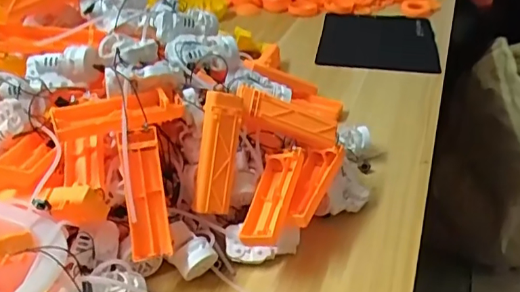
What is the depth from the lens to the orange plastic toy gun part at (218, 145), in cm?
46.4
